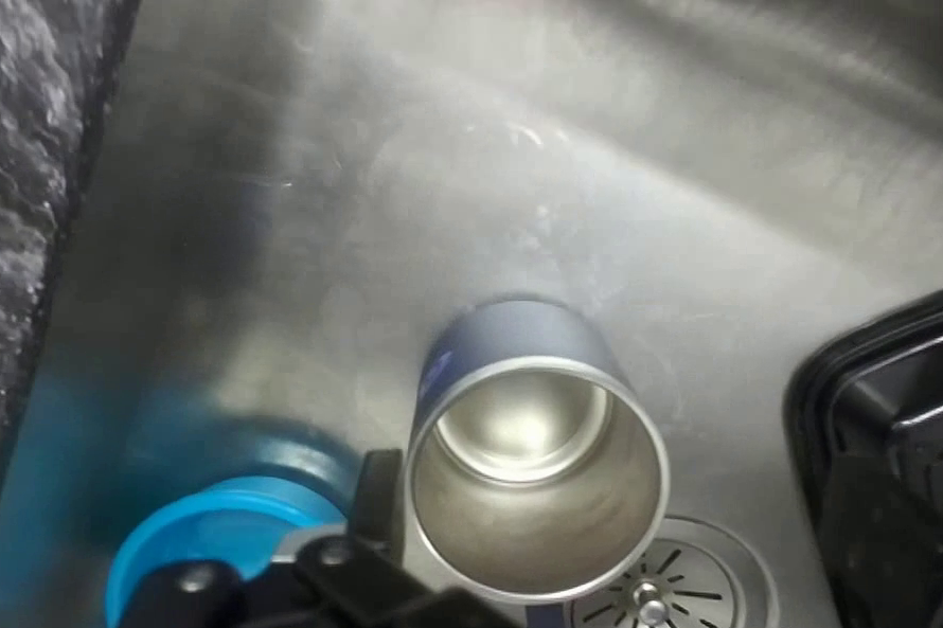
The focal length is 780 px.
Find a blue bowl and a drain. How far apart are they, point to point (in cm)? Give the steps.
Blue bowl: pixel (217, 530), depth ≈ 34.8 cm
Drain: pixel (677, 597), depth ≈ 38.4 cm
Gap across the image ≈ 21.9 cm
Depth gap = 38.4 - 34.8 = 3.6 cm
Total distance = sqrt(gap across the image^2 + depth gap^2) = sqrt(21.9^2 + 3.6^2) = 22.2 cm
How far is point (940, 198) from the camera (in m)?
0.318
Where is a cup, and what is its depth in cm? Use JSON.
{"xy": [540, 476], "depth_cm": 35.7}
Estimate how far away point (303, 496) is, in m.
0.336
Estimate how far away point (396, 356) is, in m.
0.342
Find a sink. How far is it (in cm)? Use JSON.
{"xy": [476, 200], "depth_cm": 32.1}
